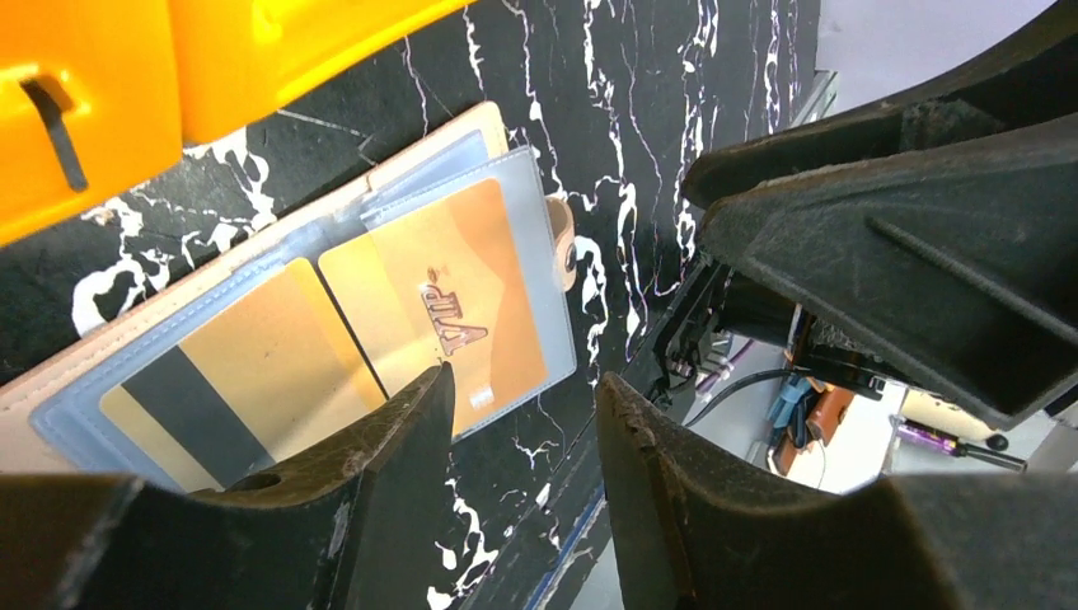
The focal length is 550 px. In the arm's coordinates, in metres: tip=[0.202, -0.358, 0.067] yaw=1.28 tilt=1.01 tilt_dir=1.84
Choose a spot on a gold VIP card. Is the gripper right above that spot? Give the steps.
Gold VIP card: at (425, 278)
Where the gripper would land: (408, 332)
Error right in the image ≈ 0.009 m
Error up in the image ≈ 0.015 m
Image right, in the arm's axes = (cos(yaw), sin(yaw)) = (cos(1.28), sin(1.28)) = (0.287, 0.958)
Image up, in the arm's axes = (-sin(yaw), cos(yaw)) = (-0.958, 0.287)
Move = error right · image right + error up · image up = 0.009 · (0.287, 0.958) + 0.015 · (-0.958, 0.287) = (-0.012, 0.013) m
Target = tip + move = (0.202, -0.358) + (-0.012, 0.013) = (0.190, -0.345) m
Length of the move = √((-0.012)² + 0.013²) = 0.018 m
Lined up (within 0.02 m)? 0.018 < 0.02, so yes
